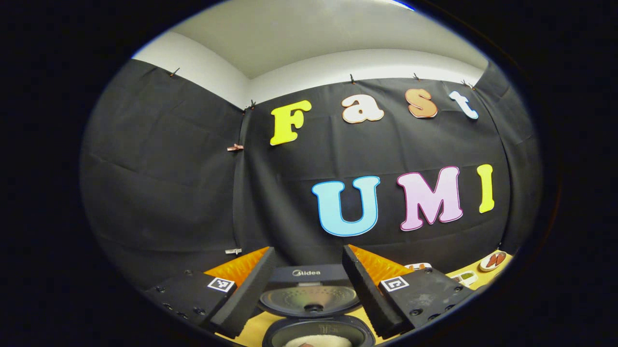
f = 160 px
How much more distant from the viewpoint is the spot at (269, 164) than the spot at (375, 249), in cm?
34.1

How much more distant from the viewpoint is the spot at (257, 131) than the spot at (237, 204), in cm?
17.4

what is distance of the spot at (349, 178) to the camera
Use cm.
70.8

What's the distance to the spot at (349, 188) from the camera position, in cm?
69.5

Give me the range from the camera to the spot at (192, 114). Use cm.
66.2

How much distance lies between the spot at (269, 164) and the spot at (349, 178), point to point, in cm?
48.5

